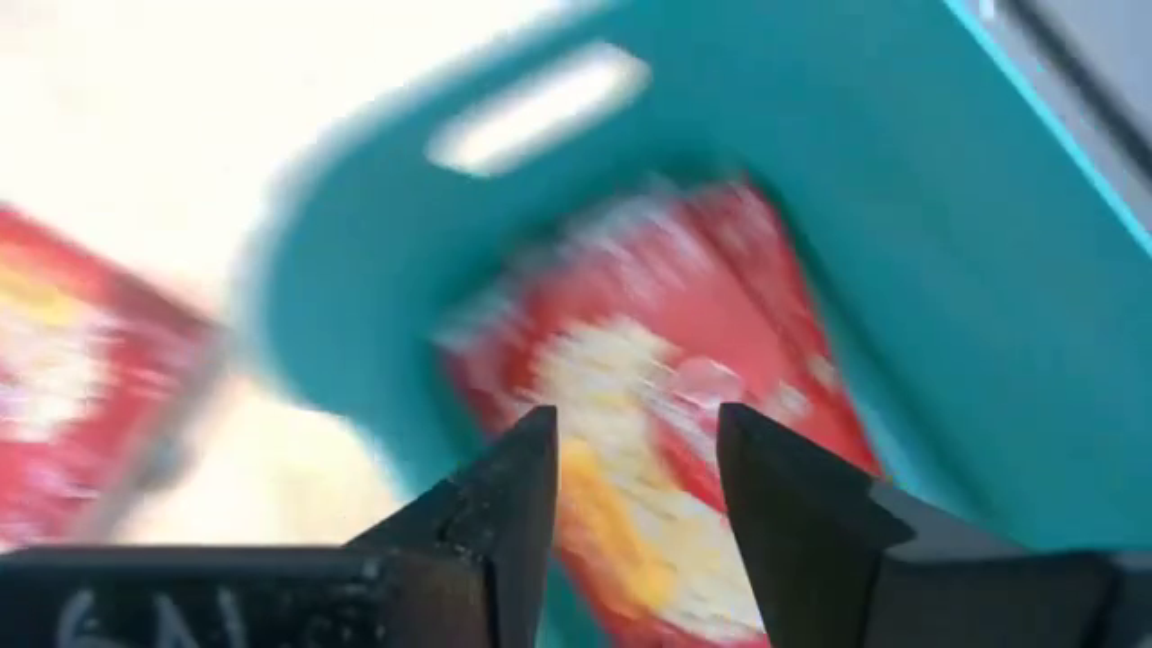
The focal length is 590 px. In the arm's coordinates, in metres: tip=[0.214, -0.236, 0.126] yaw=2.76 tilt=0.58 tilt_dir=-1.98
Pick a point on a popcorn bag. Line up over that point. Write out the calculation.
Popcorn bag: pixel (621, 333)
Going straight down, the gripper lands at: (604, 442)
Error right in the image ≈ 0.006 m
Error up in the image ≈ 0.037 m
Image right, in the arm's axes = (cos(yaw), sin(yaw)) = (cos(2.76), sin(2.76)) = (-0.928, 0.372)
Image up, in the arm's axes = (-sin(yaw), cos(yaw)) = (-0.372, -0.928)
Move = error right × image right + error up × image up = 0.006 × (-0.928, 0.372) + 0.037 × (-0.372, -0.928) = (-0.019, -0.032) m
Goal = tip + move = (0.214, -0.236) + (-0.019, -0.032) = (0.195, -0.268) m
Distance to move = √((-0.019)² + (-0.032)²) = 0.037 m
Lined up to begin with (within 0.02 m)? 0.037 ≥ 0.02, so no
